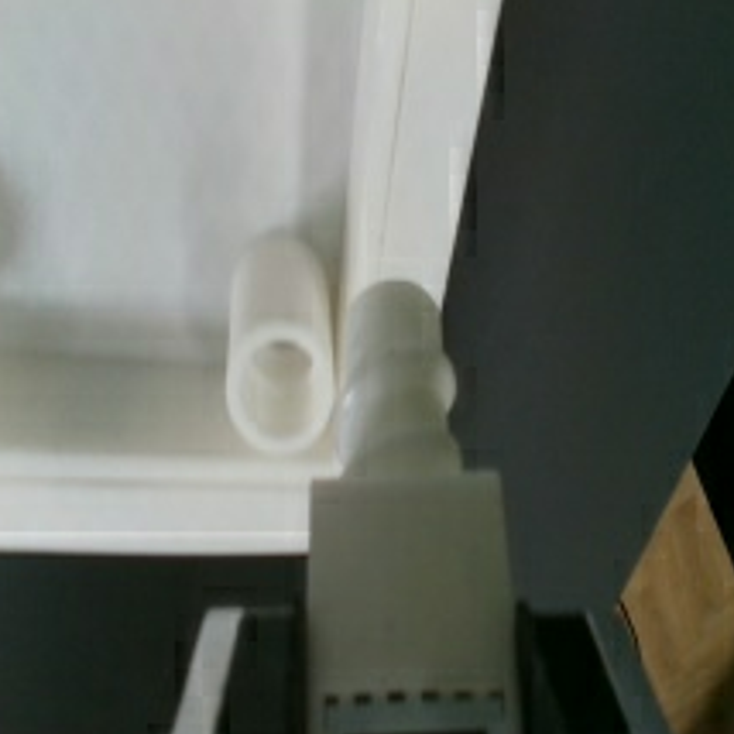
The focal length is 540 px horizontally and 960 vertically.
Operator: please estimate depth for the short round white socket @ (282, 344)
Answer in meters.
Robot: 0.171 m
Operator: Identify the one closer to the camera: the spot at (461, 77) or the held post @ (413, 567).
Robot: the held post @ (413, 567)
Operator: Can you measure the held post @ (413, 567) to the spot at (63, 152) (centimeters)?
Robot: 12.6 cm
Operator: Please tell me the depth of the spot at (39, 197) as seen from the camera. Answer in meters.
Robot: 0.156 m
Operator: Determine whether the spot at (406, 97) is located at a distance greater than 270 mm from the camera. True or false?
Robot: false
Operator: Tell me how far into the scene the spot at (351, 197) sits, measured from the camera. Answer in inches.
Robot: 6.2 in
